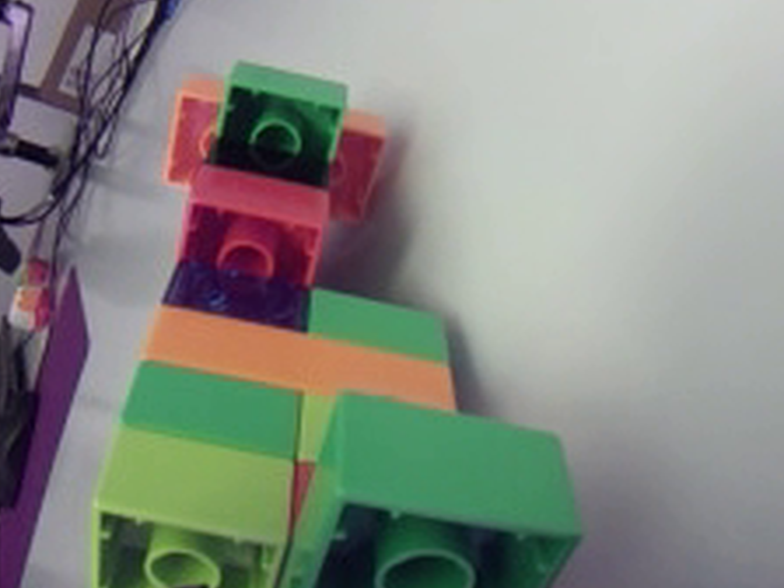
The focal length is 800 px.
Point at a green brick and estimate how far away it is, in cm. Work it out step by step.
Pixel: (362, 320)
Edge pixels: (309, 309), (445, 340)
Apparent span = sqrt((445 - 309)^2 + (340 - 309)^2) = 139 px
Real span: about 3.0 cm
Depth = focal length * real span / apparent span = 800 * 3.0 / 139 = 17.3 cm
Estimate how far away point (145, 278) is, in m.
0.489
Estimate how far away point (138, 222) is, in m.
0.560
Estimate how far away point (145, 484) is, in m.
0.118
